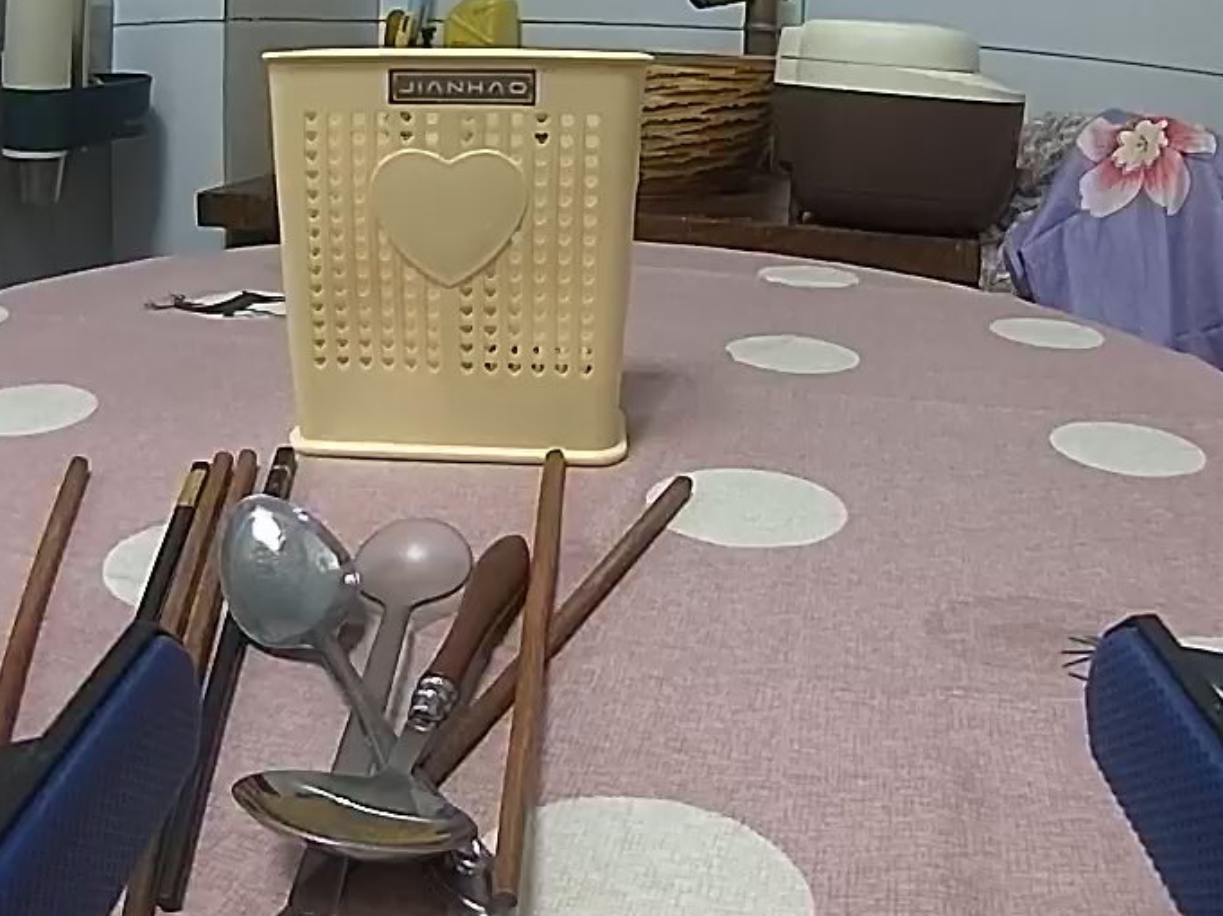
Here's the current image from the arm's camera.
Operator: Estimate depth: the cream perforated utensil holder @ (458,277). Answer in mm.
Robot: ~402 millimeters
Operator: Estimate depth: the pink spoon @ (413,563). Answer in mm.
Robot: ~312 millimeters
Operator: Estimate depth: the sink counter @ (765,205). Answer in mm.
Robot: ~1086 millimeters
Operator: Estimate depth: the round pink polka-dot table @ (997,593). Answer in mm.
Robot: ~324 millimeters
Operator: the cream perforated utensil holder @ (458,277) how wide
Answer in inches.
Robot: ~5.1 inches
